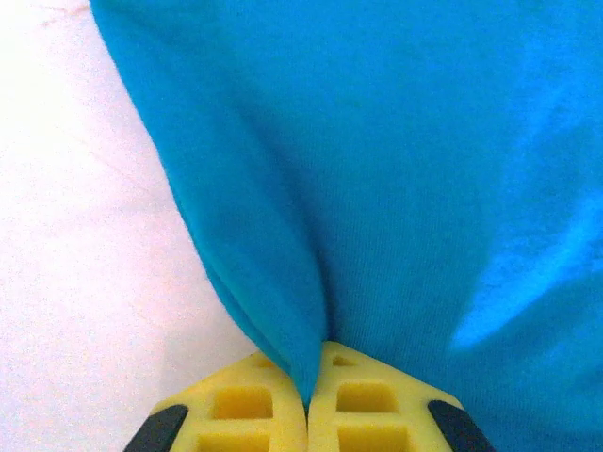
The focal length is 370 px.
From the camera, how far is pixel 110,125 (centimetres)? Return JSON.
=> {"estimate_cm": 9.8}
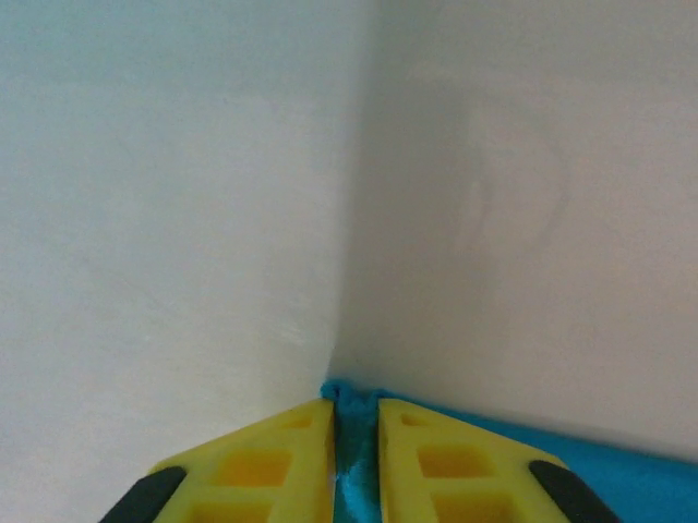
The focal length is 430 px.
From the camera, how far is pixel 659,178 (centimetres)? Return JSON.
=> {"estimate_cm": 7.6}
